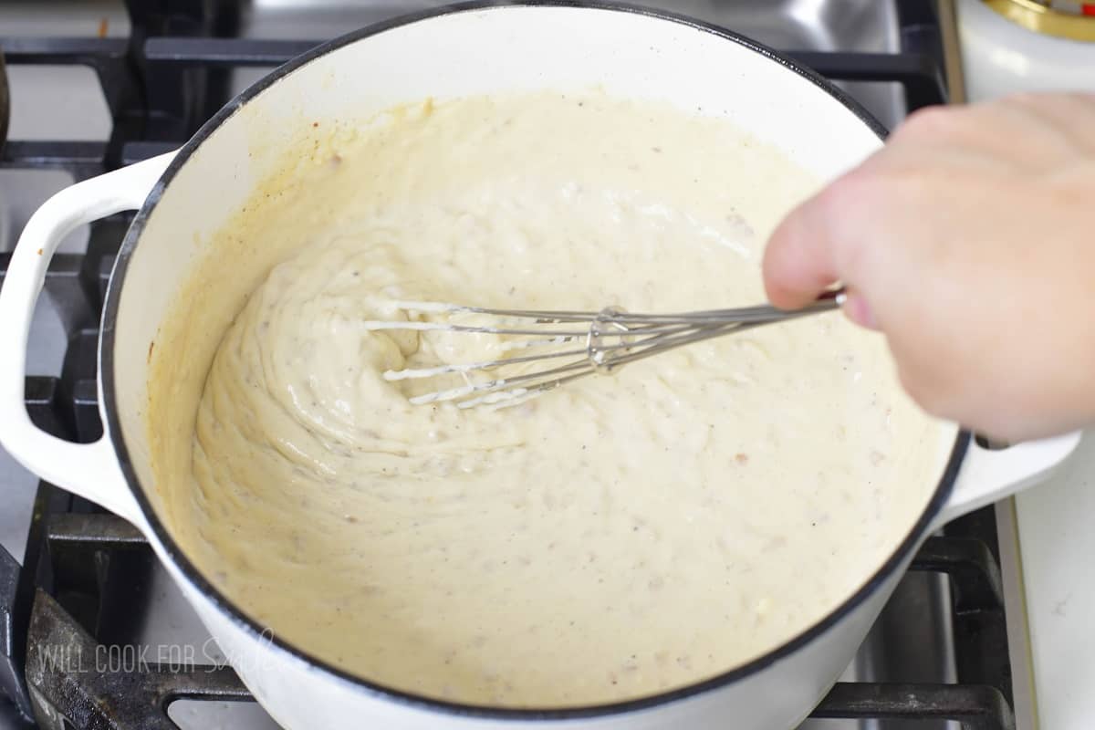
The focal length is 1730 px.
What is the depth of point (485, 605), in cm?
43.2
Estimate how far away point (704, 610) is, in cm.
43.2
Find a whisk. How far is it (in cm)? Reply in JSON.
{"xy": [570, 345], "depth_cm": 47.0}
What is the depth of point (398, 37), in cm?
46.4
